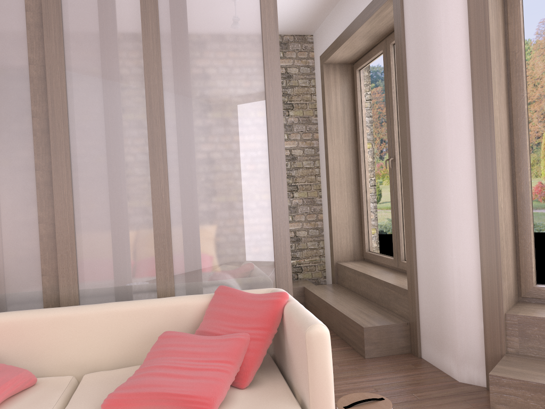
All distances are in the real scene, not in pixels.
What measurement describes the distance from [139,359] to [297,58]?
4.34 metres

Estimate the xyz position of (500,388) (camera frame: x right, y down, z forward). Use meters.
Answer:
(1.22, 0.99, 2.53)

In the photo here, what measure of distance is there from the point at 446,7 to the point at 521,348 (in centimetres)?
215

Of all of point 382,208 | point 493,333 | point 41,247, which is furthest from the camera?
point 382,208

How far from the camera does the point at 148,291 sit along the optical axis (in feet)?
9.07

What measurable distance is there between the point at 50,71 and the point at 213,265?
1.43m

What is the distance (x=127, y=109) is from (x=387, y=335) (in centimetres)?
248

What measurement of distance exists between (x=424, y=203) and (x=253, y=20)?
5.63ft

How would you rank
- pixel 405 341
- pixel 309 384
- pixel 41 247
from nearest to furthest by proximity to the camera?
pixel 309 384
pixel 41 247
pixel 405 341

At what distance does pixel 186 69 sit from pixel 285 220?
1065 millimetres

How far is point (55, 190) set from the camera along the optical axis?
2.66 meters

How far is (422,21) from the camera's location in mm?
3261

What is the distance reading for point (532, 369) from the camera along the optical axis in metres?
2.58

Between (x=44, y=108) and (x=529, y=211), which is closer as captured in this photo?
(x=44, y=108)

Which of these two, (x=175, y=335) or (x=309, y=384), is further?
(x=175, y=335)

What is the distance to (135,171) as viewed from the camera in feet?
9.02

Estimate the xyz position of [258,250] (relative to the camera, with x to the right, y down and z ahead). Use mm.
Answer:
(-82, 274, 2838)

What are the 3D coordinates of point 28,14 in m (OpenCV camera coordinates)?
(-1.38, -1.07, 2.67)

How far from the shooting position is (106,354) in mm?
2428

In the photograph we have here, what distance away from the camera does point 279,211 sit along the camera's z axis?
2.85 meters

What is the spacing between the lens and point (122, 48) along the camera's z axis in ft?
8.97

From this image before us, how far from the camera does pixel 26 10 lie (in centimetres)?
267

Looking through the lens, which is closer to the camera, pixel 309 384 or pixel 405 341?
pixel 309 384
